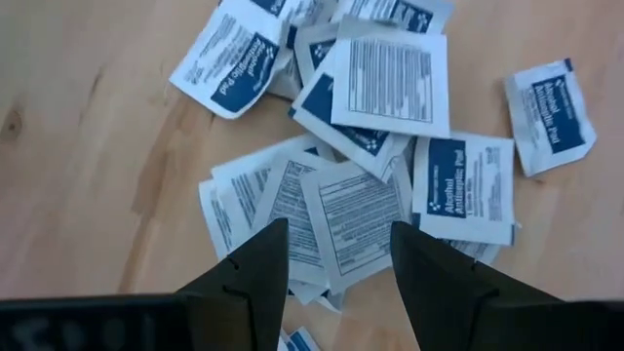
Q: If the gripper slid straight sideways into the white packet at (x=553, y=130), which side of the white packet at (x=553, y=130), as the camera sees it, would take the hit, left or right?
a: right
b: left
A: b
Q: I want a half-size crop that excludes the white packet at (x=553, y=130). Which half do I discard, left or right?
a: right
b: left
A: a
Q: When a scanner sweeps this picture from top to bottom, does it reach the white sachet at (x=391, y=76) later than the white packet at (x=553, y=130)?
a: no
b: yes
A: a
